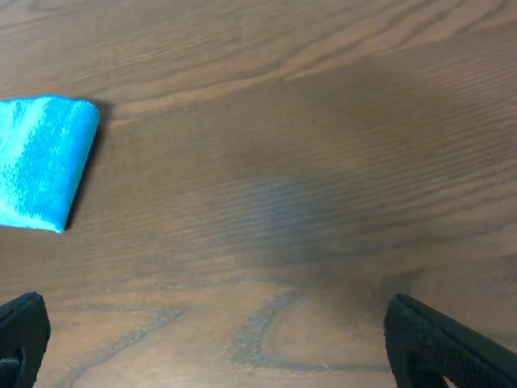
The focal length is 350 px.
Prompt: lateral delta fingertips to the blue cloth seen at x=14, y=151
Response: 6.6 inches to the left.

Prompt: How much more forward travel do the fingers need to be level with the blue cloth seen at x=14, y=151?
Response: 8.2 inches from the fingertips.

